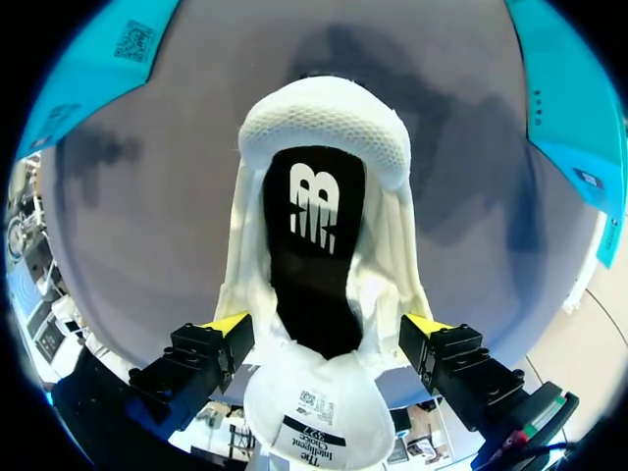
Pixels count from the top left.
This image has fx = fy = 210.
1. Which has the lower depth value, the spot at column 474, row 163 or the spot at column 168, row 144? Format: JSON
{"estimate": "spot at column 168, row 144"}
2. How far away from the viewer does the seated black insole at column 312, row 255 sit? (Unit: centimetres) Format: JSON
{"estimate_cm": 14.0}
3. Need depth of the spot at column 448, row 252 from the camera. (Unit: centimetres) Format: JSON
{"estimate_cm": 18.9}
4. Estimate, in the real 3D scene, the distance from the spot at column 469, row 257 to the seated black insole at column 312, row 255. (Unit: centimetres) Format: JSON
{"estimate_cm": 17.9}
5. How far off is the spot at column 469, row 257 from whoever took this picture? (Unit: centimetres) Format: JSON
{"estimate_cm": 19.4}
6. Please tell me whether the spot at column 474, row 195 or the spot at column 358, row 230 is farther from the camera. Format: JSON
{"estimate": "spot at column 474, row 195"}
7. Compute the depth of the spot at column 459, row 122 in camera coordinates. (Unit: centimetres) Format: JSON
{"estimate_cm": 13.2}
